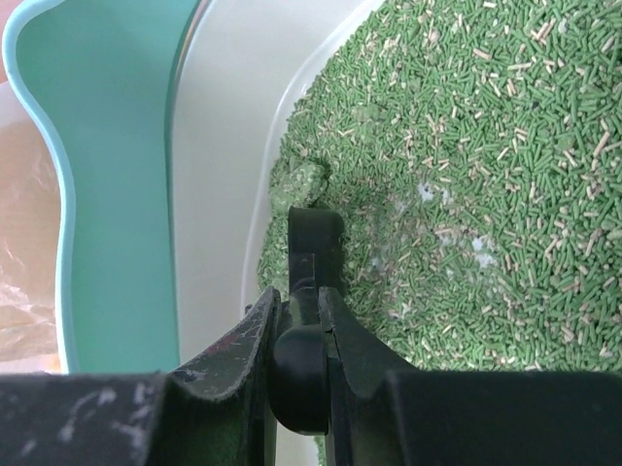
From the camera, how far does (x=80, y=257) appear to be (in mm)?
212

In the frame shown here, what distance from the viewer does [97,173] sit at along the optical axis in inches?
8.93

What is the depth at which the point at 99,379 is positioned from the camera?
34 mm

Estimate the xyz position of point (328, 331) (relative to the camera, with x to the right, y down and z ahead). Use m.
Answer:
(0.004, 0.024, 0.102)

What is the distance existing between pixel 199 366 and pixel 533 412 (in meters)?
0.063

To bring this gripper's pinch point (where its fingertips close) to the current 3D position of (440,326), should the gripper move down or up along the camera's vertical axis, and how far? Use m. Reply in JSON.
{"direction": "down", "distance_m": 0.026}

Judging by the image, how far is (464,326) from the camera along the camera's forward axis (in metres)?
0.202

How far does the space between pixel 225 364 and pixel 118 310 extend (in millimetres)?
171

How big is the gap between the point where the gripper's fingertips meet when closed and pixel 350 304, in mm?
120

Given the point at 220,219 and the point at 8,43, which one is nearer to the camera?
the point at 8,43

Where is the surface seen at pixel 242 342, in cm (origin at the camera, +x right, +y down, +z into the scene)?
(-1.5, 2.4, 9.3)

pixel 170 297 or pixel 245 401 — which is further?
pixel 170 297

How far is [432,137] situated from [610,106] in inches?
3.13

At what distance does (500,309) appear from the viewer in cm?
19.0

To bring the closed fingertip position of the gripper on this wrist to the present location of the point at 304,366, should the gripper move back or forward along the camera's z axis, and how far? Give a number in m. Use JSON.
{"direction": "back", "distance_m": 0.055}

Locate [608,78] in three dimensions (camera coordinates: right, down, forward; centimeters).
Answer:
(11.3, -5.9, 15.6)

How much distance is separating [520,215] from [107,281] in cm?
20.7

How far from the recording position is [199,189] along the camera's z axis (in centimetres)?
28.7

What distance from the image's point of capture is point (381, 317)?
24.6 centimetres

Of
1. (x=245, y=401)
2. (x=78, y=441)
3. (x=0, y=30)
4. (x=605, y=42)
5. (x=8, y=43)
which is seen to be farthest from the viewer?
(x=0, y=30)

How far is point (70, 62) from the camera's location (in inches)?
8.37

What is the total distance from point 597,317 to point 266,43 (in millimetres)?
237

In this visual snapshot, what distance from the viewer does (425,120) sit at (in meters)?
0.220

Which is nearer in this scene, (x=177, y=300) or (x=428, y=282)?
(x=428, y=282)

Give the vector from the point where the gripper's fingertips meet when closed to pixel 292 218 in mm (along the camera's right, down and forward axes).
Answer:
(-7, -28, 54)

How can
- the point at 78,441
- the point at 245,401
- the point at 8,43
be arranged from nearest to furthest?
the point at 78,441 → the point at 245,401 → the point at 8,43

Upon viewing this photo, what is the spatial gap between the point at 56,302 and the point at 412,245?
0.183 m
